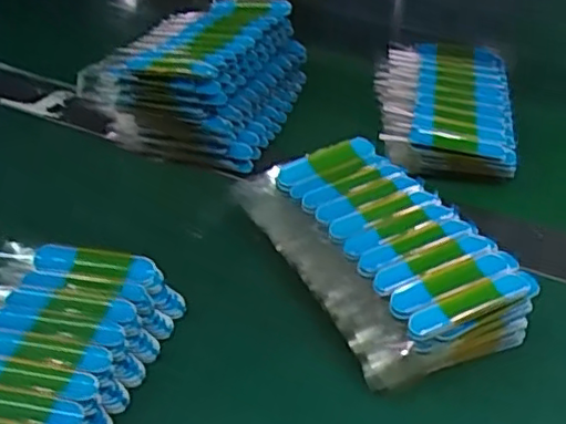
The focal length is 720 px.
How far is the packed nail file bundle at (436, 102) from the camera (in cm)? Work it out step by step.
Opposite edges: (380, 110), (513, 110)
Real span: about 9.5 cm
Apparent span = 513 - 380 = 133 px
Depth = focal length * real span / apparent span = 720 * 9.5 / 133 = 51.4 cm
